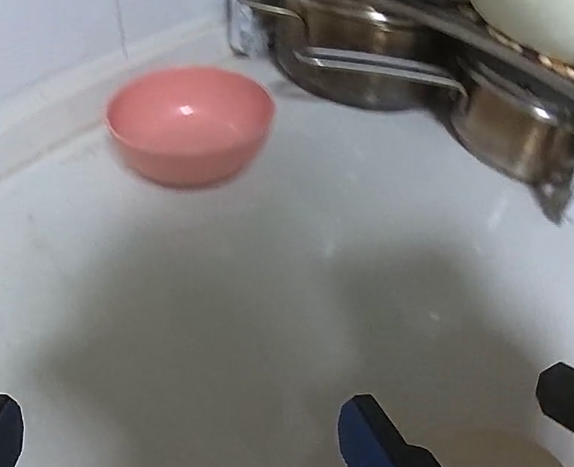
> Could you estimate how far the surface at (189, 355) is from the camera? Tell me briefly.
It's about 253 mm away.
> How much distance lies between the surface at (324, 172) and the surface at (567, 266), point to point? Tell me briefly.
It's about 228 mm.
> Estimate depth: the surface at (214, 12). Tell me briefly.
Around 467 mm.
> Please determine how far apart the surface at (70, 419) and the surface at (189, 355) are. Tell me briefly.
Approximately 78 mm.
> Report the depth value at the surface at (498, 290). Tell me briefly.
The surface at (498, 290) sits about 316 mm away.
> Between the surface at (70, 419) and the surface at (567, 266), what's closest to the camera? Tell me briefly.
The surface at (70, 419).
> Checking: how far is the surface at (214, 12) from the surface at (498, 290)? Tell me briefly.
About 394 mm apart.
